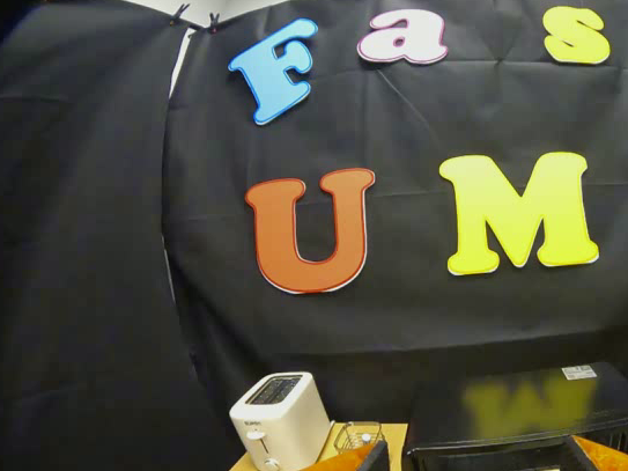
**Could you check if the electric oven at <531, 429> is closer to the camera than 20 centimetres?**
no

**depth of the white toaster at <279, 421>
Tell me briefly.**
Maybe 52.1 centimetres.

**How far is the white toaster at <279, 421> away from the electric oven at <531, 429>? Answer in a sentence.**
The distance is about 38.3 centimetres.

**Tell me the depth offset from the surface at <583, 119> to the surface at <196, 355>. Tell me briefly.**
By about 21.9 centimetres.

